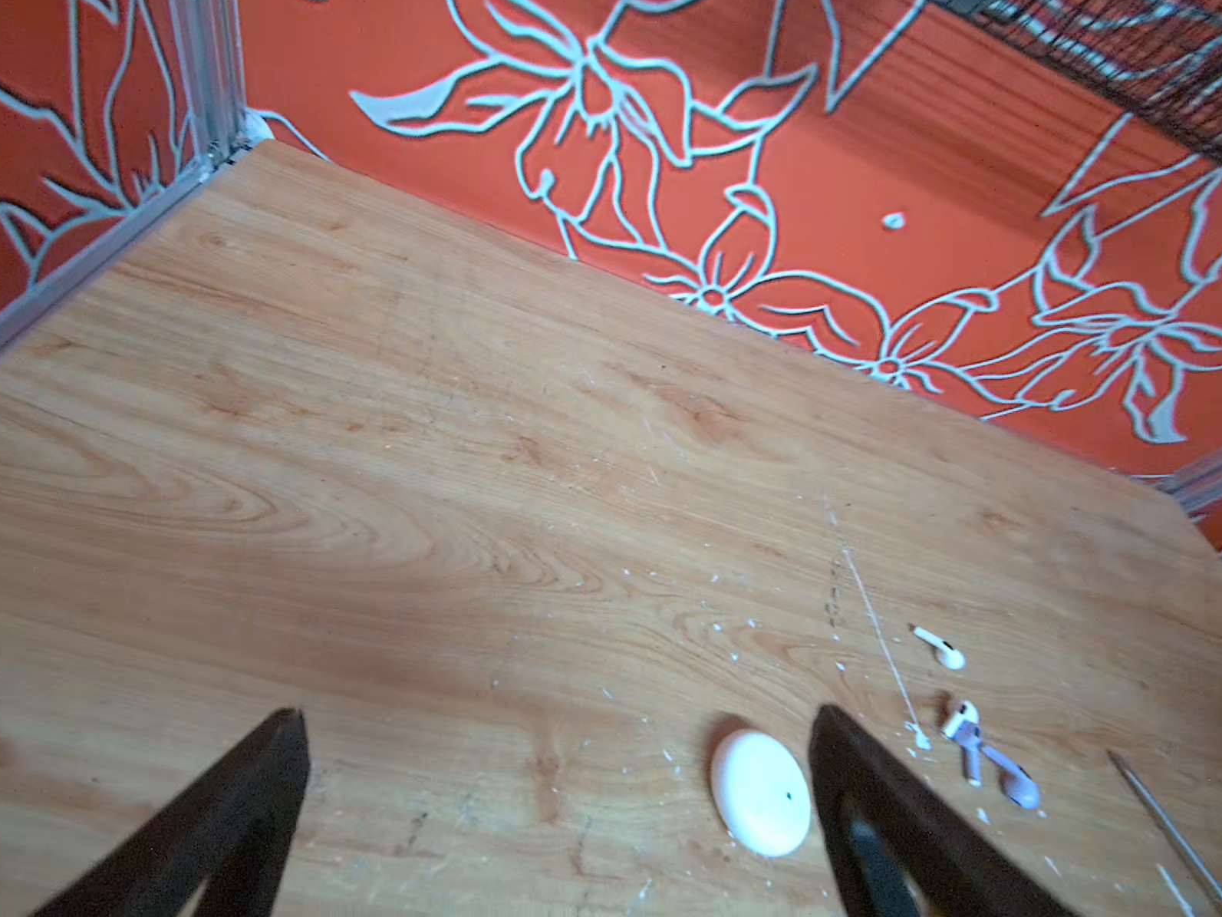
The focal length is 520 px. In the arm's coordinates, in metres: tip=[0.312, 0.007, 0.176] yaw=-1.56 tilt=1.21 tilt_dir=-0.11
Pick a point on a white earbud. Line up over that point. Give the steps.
White earbud: pixel (948, 656)
Spot straight below the gripper: (425, 846)
Offset right in the image ≈ 0.342 m
Offset up in the image ≈ 0.107 m
Image right, in the arm's axes = (cos(yaw), sin(yaw)) = (cos(-1.56), sin(-1.56)) = (0.011, -1.000)
Image up, in the arm's axes = (-sin(yaw), cos(yaw)) = (1.000, 0.011)
Move = offset right · image right + offset up · image up = 0.342 · (0.011, -1.000) + 0.107 · (1.000, 0.011) = (0.111, -0.341) m
New position = tip + move = (0.312, 0.007) + (0.111, -0.341) = (0.423, -0.334) m
Distance to move = √(0.111² + (-0.341)²) = 0.359 m
Lined up before the move (within 0.02 m)? 0.359 ≥ 0.02, so no
